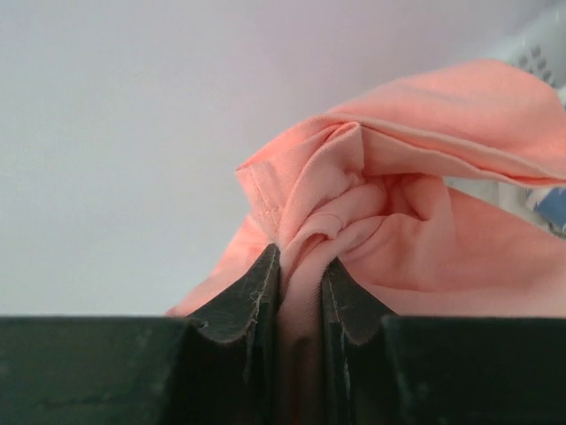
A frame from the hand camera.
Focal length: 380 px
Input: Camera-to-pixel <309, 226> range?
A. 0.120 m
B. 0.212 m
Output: A
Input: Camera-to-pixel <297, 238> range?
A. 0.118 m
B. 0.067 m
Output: A
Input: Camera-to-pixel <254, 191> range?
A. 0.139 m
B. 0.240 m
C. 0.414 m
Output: A
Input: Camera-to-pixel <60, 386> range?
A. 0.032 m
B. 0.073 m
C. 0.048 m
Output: A
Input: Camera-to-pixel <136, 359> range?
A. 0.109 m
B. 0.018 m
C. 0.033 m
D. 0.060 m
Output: C
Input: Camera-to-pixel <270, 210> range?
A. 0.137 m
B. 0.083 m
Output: A
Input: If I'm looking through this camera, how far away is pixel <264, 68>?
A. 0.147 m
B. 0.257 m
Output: B
